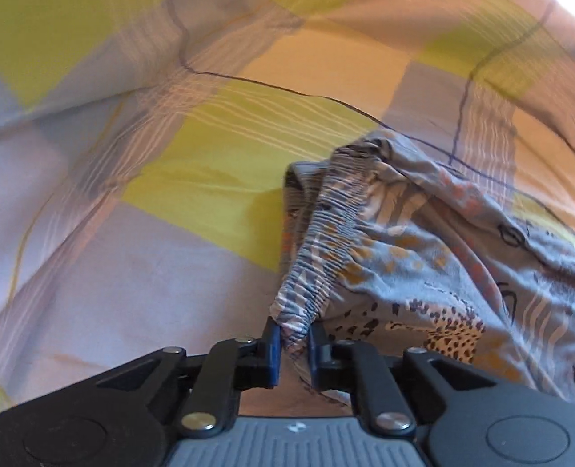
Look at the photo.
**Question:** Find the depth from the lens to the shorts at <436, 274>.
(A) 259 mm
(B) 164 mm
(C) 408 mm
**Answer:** (B) 164 mm

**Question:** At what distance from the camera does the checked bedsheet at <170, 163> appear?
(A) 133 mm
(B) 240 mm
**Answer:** (B) 240 mm

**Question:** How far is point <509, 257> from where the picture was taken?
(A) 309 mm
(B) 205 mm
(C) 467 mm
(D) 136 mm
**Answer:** (B) 205 mm

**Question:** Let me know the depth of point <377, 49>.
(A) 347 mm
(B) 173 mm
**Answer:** (A) 347 mm

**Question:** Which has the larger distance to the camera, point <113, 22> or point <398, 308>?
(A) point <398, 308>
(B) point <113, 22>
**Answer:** (B) point <113, 22>

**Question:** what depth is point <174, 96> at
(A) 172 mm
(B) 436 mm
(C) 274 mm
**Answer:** (C) 274 mm

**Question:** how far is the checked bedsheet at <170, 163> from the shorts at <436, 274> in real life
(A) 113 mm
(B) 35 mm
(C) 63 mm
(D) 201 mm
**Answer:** (D) 201 mm

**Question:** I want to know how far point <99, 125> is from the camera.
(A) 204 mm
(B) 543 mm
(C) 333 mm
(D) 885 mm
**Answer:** (A) 204 mm

